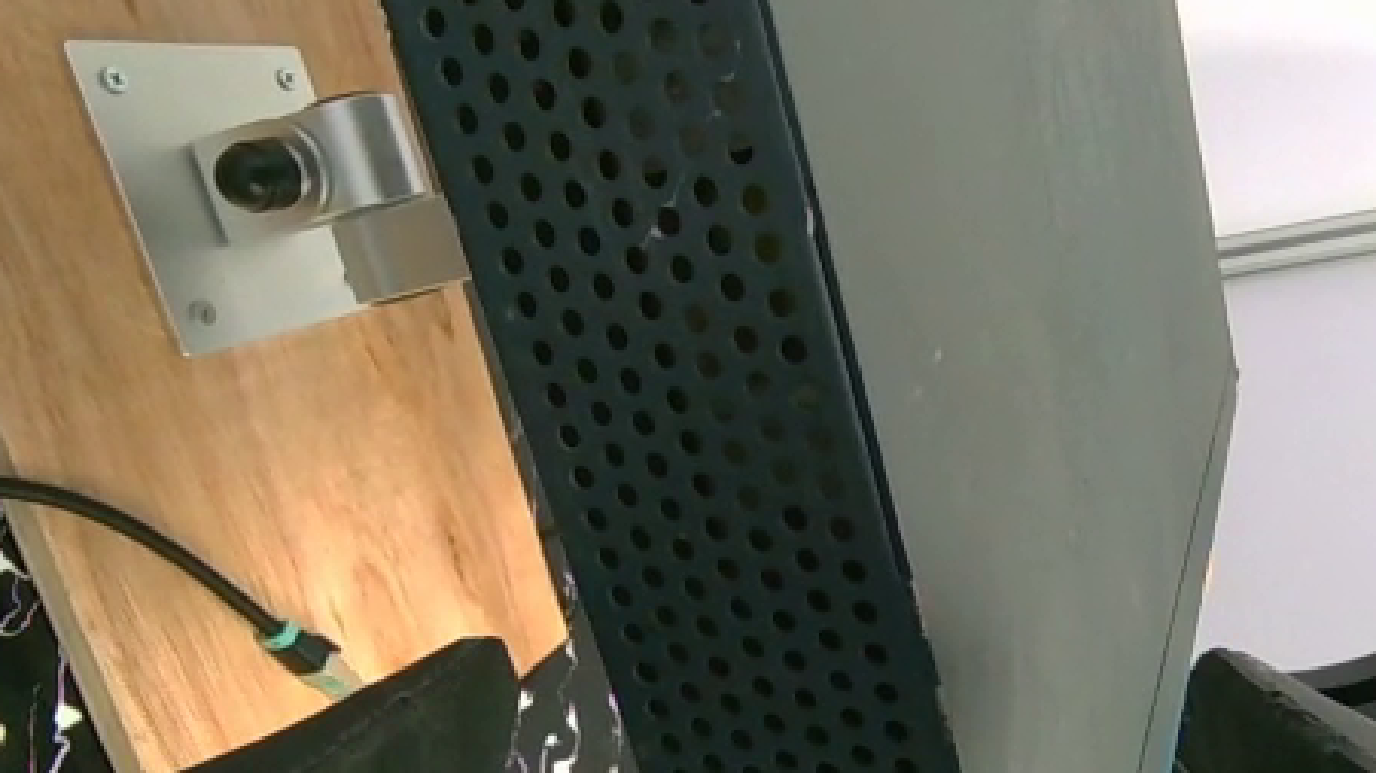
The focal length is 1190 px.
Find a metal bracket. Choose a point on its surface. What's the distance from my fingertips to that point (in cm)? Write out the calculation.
Where the fingertips would meet: at (850, 676), depth ≈ 14.9 cm
Metal bracket: at (284, 208), depth ≈ 38.8 cm
Forward = object depth − fingertip depth = 38.8 − 14.9 = 23.9 cm
Right of the fingertips ≈ -18.9 cm
Down from the fingertips ≈ -12.3 cm
Total distance = √(forward² + right² + down²) = √(23.9² + (-18.9)² + (-12.3)²) = 32.9 cm
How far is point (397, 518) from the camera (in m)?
0.470
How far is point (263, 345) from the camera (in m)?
0.418
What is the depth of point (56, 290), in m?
0.349
